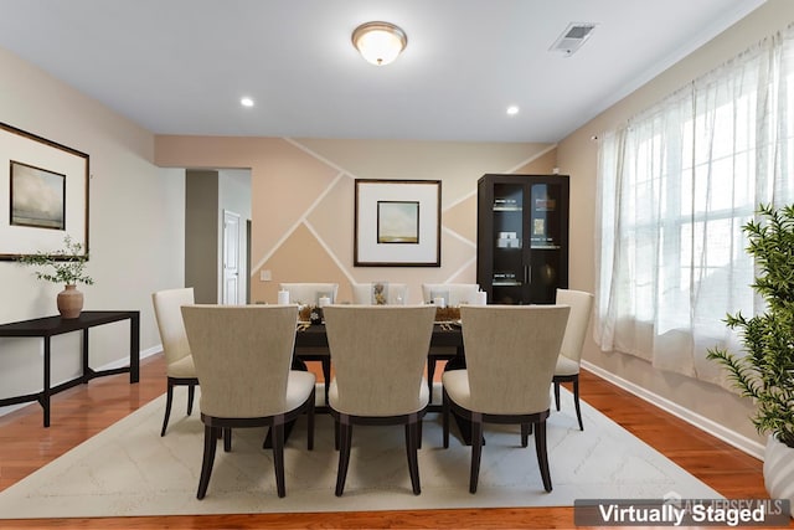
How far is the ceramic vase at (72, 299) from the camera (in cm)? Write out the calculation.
Edge pixels: (70, 284), (70, 318)
Physical size ≈ 28.1 cm
Size in the image = 318 - 284 = 34 px
Focal length ≈ 390 px
Depth = focal length × physical size / size in the image = 390 × 28.1 / 34 = 322.3 cm
